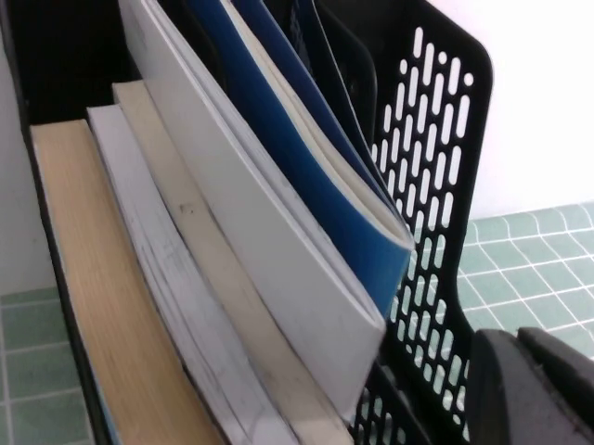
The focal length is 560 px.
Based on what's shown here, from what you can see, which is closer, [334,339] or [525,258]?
[334,339]

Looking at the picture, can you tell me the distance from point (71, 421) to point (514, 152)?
52.7cm

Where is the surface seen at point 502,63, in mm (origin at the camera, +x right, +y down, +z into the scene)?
(189, -154, 530)

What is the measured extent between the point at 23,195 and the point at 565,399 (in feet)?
1.318

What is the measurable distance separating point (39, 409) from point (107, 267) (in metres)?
0.270

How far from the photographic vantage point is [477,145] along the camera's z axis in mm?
365

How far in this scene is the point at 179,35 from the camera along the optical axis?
9.56 inches

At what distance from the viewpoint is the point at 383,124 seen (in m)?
0.438

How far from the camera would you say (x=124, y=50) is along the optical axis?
12.35 inches

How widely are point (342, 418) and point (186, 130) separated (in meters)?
0.130

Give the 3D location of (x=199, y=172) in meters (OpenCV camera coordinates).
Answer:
(-0.040, -0.023, 0.227)

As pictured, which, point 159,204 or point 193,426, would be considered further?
point 159,204

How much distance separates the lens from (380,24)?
40.0 cm

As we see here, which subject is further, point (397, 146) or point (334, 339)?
point (397, 146)

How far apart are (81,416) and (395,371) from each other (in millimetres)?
252

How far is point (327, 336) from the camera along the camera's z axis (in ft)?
0.526

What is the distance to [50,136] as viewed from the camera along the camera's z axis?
0.251m

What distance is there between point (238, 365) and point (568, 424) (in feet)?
0.361

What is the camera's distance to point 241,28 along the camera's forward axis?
224 mm

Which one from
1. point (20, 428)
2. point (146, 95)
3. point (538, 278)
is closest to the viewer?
point (146, 95)

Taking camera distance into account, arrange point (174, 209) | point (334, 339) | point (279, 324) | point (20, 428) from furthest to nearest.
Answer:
point (20, 428)
point (174, 209)
point (279, 324)
point (334, 339)

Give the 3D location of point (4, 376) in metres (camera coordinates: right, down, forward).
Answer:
(-0.220, 0.111, 0.424)

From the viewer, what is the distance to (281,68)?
0.703 feet
